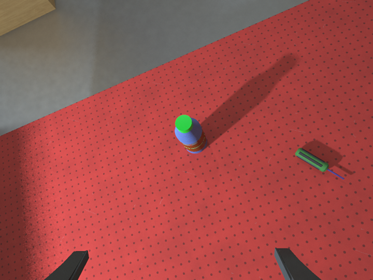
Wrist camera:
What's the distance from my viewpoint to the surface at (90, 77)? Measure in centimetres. 171.6 centimetres
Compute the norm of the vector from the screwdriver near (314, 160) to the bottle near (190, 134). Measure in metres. 0.237 metres
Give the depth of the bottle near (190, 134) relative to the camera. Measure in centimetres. 44.0 centimetres
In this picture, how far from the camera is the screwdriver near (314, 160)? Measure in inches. 17.9 inches
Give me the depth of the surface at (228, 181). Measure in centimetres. 49.7 centimetres
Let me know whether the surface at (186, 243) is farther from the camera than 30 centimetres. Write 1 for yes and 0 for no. 1
